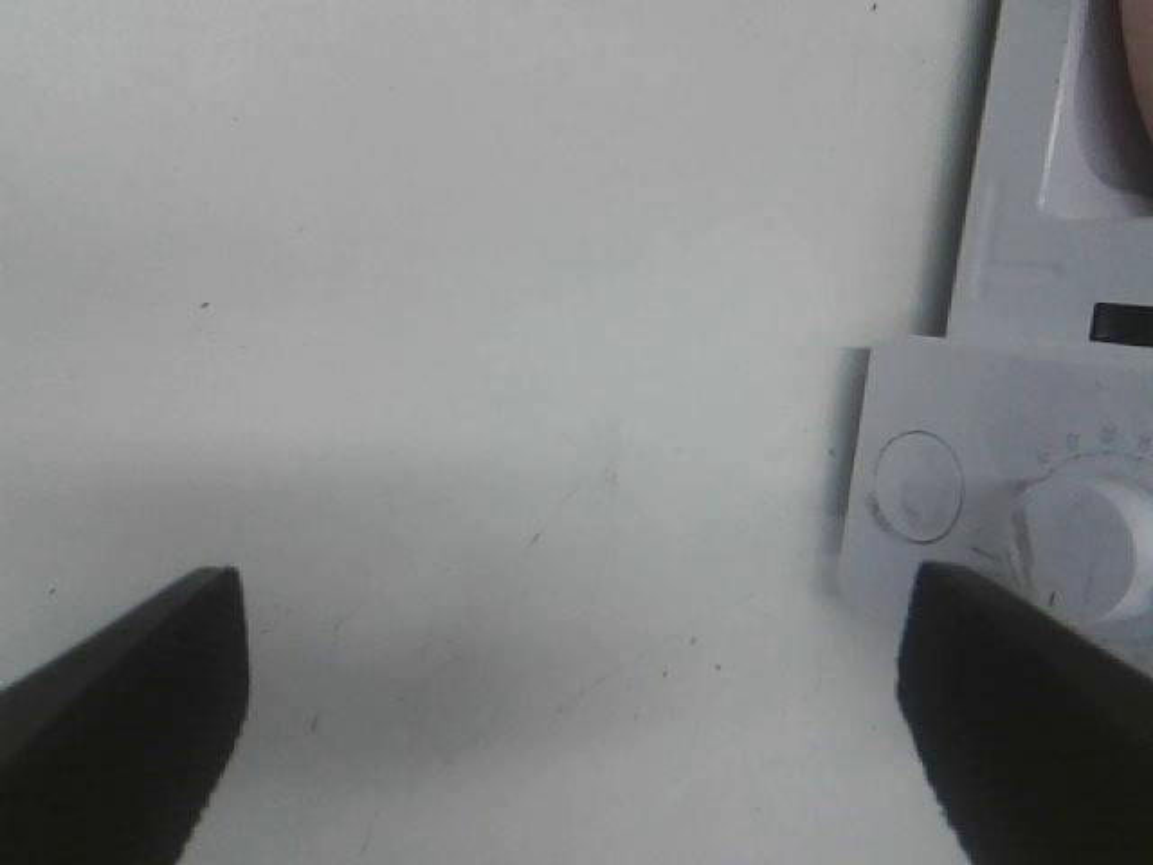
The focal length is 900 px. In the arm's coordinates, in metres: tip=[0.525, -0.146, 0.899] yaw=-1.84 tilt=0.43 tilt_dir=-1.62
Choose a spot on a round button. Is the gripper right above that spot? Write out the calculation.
Round button: at (919, 485)
Spot straight below the gripper: (346, 377)
Error right in the image ~ 0.179 m
Error up in the image ~ -0.046 m
Image right, in the arm's axes = (cos(yaw), sin(yaw)) = (cos(-1.84), sin(-1.84)) = (-0.266, -0.964)
Image up, in the arm's axes = (-sin(yaw), cos(yaw)) = (0.964, -0.266)
Move = error right * image right + error up * image up = 0.179 * (-0.266, -0.964) + (-0.046) * (0.964, -0.266) = (-0.092, -0.160) m
New position = tip + move = (0.525, -0.146) + (-0.092, -0.160) = (0.433, -0.306) m
Length of the move = sqrt((-0.092)**2 + (-0.160)**2) = 0.185 m
Lined up (within 0.02 m)? 0.185 >= 0.02, so no
